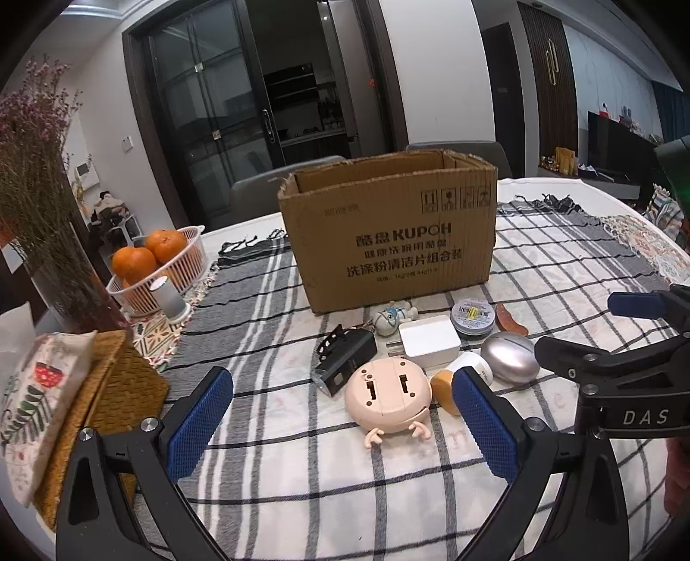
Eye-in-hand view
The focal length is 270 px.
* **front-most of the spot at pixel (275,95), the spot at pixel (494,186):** spot at pixel (494,186)
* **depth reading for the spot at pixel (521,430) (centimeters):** 6.0
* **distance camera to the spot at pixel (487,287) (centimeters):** 30.7
